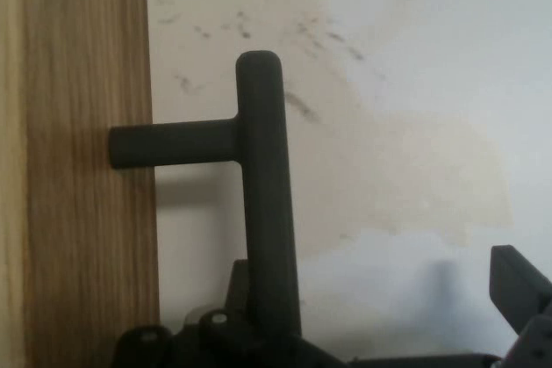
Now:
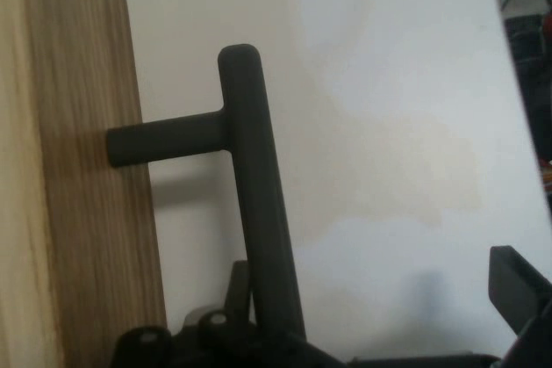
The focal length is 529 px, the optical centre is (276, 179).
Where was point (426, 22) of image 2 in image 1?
out of view
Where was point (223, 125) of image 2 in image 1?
moved
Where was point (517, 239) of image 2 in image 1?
out of view
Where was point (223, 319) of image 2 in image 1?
on the gripper
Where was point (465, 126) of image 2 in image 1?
out of view
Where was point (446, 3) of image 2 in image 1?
out of view
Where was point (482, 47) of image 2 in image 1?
out of view
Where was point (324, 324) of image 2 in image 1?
out of view
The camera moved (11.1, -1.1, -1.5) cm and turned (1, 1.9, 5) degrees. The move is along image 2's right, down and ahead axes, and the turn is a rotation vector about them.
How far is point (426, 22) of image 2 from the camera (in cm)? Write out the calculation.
Same point in image 1: out of view, so can't triangulate
Estimated depth ≈ 25.5 cm
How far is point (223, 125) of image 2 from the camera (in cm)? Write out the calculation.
Same point in image 1: it moved, so can't triangulate
Estimated depth ≈ 15.9 cm
